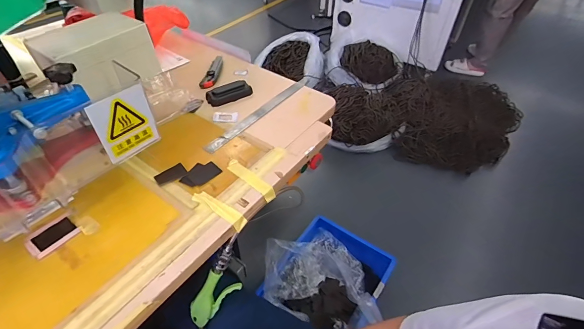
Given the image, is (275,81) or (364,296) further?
(364,296)

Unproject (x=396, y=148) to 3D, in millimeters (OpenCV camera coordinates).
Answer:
(581, -87, 1767)

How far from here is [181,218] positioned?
52.6 cm

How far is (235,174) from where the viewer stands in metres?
0.597

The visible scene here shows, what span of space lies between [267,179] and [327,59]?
1.791 metres

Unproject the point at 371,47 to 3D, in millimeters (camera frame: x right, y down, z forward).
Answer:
(542, -795, 2162)

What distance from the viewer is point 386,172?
192.6 centimetres

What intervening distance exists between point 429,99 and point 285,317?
1.713 metres

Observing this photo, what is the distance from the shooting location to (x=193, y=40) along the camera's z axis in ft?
3.320

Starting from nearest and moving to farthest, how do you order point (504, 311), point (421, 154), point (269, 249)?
point (504, 311) < point (269, 249) < point (421, 154)

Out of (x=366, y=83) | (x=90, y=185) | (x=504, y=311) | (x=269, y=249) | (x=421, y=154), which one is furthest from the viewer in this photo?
(x=366, y=83)

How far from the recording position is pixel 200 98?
0.759m

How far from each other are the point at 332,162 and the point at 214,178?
1.375 metres

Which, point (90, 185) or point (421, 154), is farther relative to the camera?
point (421, 154)

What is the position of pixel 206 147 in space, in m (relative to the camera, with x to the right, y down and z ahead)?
(-0.175, -0.034, 0.647)

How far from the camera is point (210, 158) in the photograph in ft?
2.041

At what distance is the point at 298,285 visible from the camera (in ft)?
3.686

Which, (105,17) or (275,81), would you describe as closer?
(105,17)

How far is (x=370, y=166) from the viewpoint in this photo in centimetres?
190.6

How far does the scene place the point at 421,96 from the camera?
1941 mm

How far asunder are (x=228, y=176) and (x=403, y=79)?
6.488ft

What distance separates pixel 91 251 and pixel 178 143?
25.6cm

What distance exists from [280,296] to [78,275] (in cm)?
75.2
